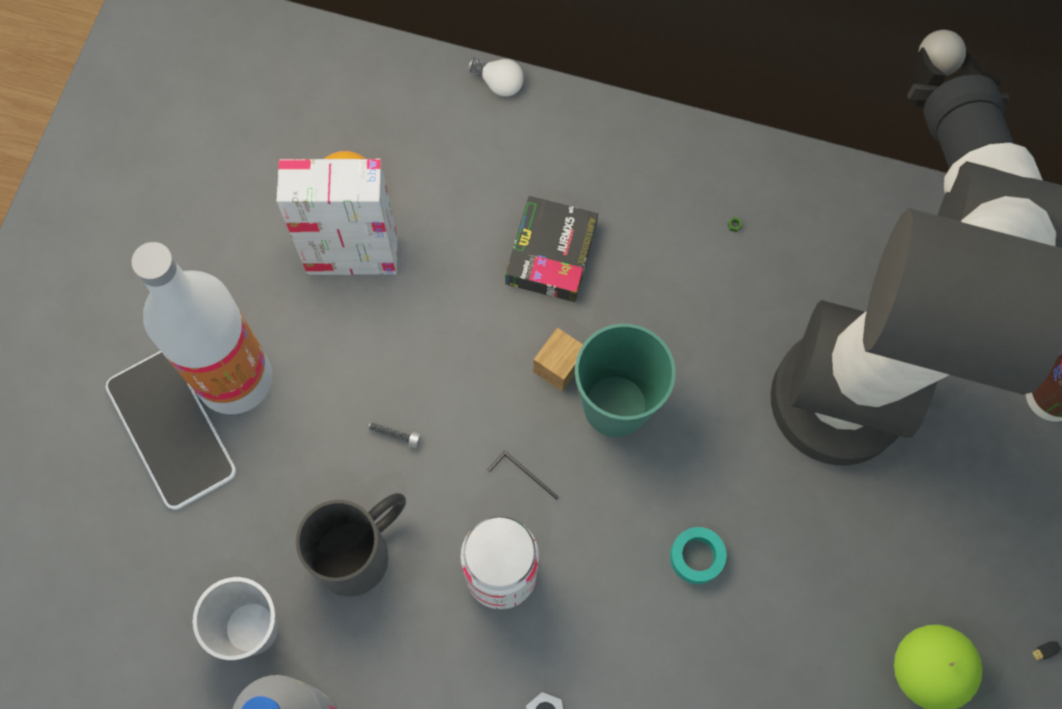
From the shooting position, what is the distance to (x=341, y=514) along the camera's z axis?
116.7 cm

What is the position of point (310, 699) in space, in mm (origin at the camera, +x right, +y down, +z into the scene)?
(-176, 276, 1021)

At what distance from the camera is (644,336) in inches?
45.98

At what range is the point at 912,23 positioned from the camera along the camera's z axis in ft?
4.345

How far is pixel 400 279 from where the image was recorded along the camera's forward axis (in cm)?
129.4

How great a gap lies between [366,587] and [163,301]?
1.087 feet

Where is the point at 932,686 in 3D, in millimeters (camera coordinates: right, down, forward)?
(350, 290, 1114)

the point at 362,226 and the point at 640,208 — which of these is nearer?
the point at 362,226

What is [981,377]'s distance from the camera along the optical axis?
841 millimetres

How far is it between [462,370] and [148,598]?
0.366m

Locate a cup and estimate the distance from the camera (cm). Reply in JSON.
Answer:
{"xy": [235, 619], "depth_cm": 118.2}

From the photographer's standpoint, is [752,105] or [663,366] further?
[752,105]

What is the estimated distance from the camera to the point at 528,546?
1085mm

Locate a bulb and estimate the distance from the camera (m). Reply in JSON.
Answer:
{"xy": [499, 75], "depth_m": 1.328}

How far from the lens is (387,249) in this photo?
1233mm

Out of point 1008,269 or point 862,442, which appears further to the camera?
point 862,442

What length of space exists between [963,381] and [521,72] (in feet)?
1.804

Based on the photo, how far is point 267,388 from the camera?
49.15 inches

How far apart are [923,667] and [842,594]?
0.109m
